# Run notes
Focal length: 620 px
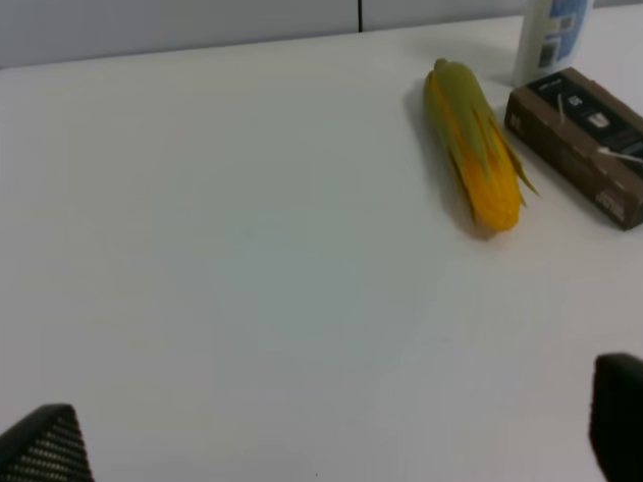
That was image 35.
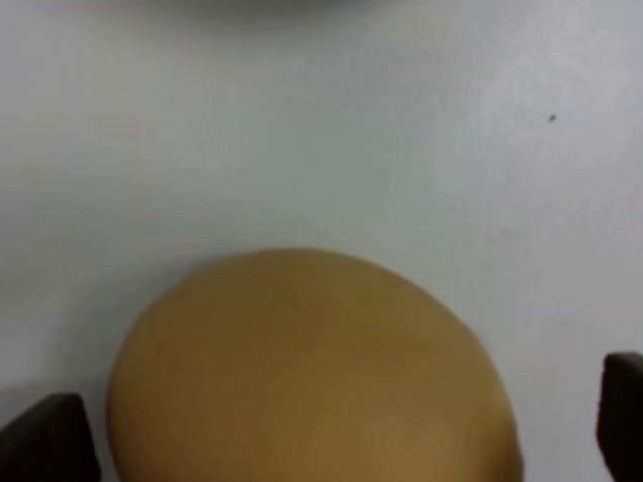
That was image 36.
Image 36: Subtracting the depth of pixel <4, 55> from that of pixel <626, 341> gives 1.2 in.
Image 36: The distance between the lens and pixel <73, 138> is 5.5 in.
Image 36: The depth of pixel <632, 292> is 6.5 in.
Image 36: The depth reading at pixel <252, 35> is 5.6 in.
